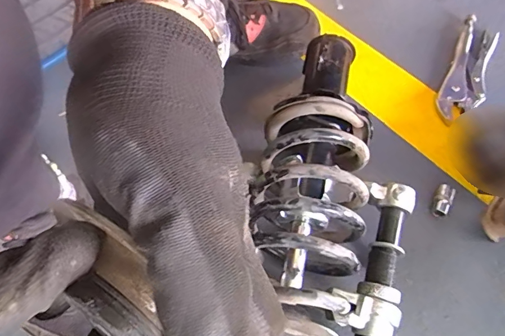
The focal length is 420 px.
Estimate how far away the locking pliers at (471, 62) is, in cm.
65.0
